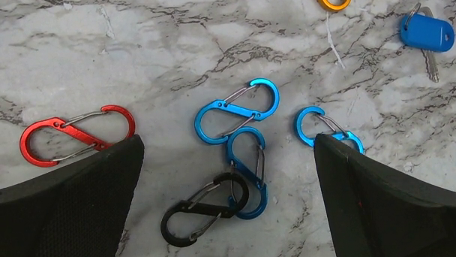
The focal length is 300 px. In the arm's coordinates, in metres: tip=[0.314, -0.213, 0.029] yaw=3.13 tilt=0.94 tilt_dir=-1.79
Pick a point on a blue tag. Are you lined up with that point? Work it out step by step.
Blue tag: pixel (429, 33)
Where the gripper would land if it went straight down: (223, 139)
Gap right in the image ≈ 0.142 m
Gap up in the image ≈ 0.068 m
Image right, in the arm's axes = (cos(yaw), sin(yaw)) = (cos(3.13), sin(3.13)) = (-1.000, 0.012)
Image up, in the arm's axes = (-sin(yaw), cos(yaw)) = (-0.012, -1.000)
Move = gap right × image right + gap up × image up = 0.142 × (-1.000, 0.012) + 0.068 × (-0.012, -1.000) = (-0.143, -0.066) m
Goal = tip + move = (0.314, -0.213) + (-0.143, -0.066) = (0.171, -0.279) m
Length of the move = √((-0.143)² + (-0.066)²) = 0.157 m
Lined up (within 0.02 m)? 0.157 ≥ 0.02, so no
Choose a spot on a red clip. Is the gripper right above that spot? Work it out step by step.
Red clip: pixel (64, 126)
Where the gripper would land if it went straight down: (223, 139)
Gap right in the image ≈ -0.077 m
Gap up in the image ≈ 0.009 m
Image right, in the arm's axes = (cos(yaw), sin(yaw)) = (cos(3.13), sin(3.13)) = (-1.000, 0.012)
Image up, in the arm's axes = (-sin(yaw), cos(yaw)) = (-0.012, -1.000)
Move = gap right × image right + gap up × image up = -0.077 × (-1.000, 0.012) + 0.009 × (-0.012, -1.000) = (0.077, -0.010) m
Goal = tip + move = (0.314, -0.213) + (0.077, -0.010) = (0.391, -0.223) m
Length of the move = √(0.077² + (-0.010)²) = 0.078 m
Lined up (within 0.02 m)? 0.078 ≥ 0.02, so no
